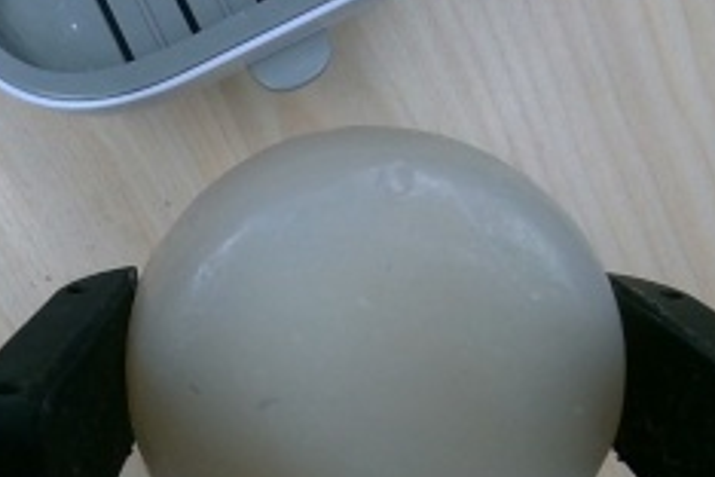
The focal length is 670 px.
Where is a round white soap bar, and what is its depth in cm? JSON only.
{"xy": [377, 337], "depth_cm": 7.8}
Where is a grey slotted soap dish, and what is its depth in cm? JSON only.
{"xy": [105, 4], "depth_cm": 15.6}
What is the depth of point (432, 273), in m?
0.077
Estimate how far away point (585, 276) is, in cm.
8.1
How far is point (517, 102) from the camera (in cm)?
20.9
